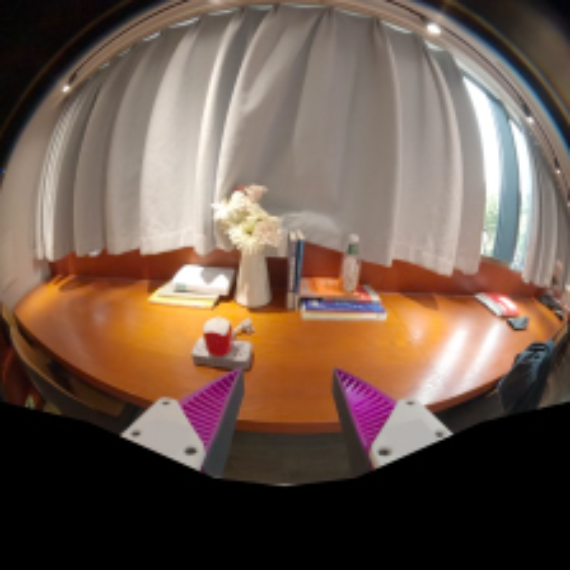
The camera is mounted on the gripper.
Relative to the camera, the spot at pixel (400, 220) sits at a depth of 76.9 centimetres.
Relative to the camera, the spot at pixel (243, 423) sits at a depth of 36.3 centimetres.
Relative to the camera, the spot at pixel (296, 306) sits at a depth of 75.1 centimetres.
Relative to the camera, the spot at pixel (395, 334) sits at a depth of 62.5 centimetres.
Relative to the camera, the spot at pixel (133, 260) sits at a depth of 89.2 centimetres.
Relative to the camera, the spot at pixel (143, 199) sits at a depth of 62.4 centimetres.
